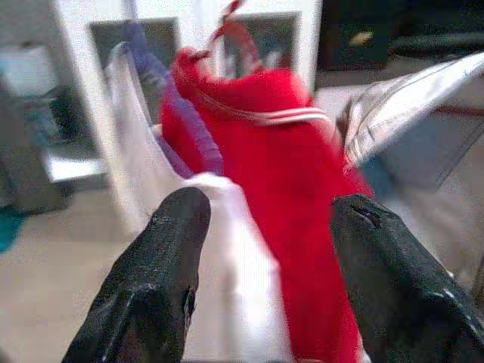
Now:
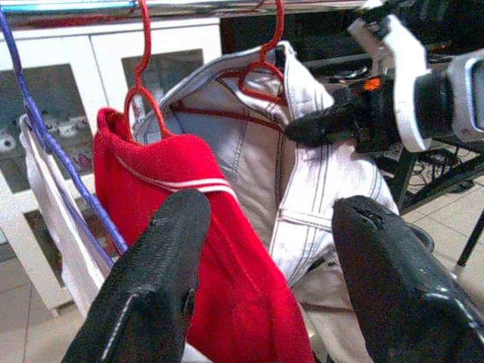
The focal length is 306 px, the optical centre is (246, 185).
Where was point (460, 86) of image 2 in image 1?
out of view
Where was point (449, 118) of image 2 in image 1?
out of view
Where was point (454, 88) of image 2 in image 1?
out of view
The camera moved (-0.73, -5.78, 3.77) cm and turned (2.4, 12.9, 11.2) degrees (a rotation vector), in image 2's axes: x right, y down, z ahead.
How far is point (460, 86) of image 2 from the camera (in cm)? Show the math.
Same point in image 1: out of view, so can't triangulate
Estimated depth ≈ 19.2 cm
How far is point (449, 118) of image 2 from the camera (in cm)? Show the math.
Same point in image 1: out of view, so can't triangulate
Estimated depth ≈ 20.2 cm
